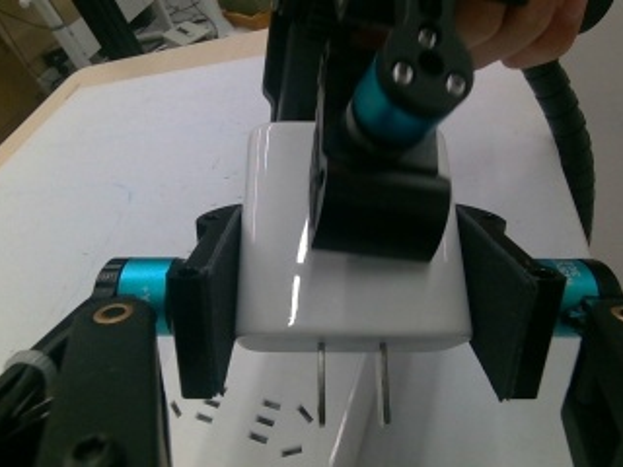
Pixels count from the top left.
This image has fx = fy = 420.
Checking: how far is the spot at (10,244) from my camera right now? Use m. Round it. 0.34 meters
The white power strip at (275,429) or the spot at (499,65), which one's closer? the white power strip at (275,429)
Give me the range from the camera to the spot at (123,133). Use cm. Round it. 41 centimeters
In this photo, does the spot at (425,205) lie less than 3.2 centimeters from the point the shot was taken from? no
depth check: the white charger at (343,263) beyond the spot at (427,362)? no
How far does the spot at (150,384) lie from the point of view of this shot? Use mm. 54 millimeters
